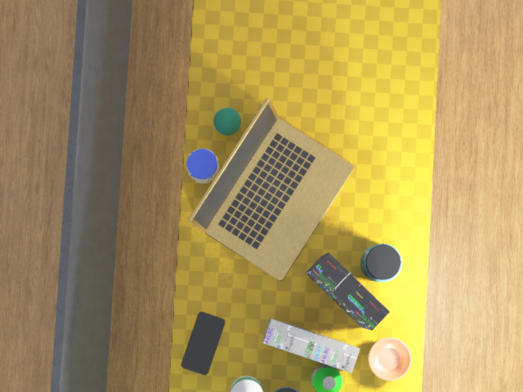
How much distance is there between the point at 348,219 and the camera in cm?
339.8

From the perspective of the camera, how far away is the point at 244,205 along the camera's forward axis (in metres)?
3.385

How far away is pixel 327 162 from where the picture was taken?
11.138 ft

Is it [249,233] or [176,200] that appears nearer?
[249,233]

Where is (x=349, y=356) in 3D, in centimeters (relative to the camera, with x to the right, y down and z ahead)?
(20.1, 36.7, 321.6)

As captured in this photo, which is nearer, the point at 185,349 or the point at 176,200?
the point at 185,349

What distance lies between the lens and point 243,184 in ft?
11.116

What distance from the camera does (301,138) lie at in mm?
3398

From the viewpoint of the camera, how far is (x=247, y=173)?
133.47 inches

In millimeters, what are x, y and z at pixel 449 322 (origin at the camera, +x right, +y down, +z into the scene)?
(576, 386, 4311)

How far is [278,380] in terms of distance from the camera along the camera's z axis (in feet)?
11.053

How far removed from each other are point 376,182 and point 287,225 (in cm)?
24.1

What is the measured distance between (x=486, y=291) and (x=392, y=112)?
1.094m

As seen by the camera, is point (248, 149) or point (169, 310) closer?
point (248, 149)

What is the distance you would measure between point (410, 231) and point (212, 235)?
0.479 metres

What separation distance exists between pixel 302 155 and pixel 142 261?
1068mm

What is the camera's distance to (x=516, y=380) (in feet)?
14.113
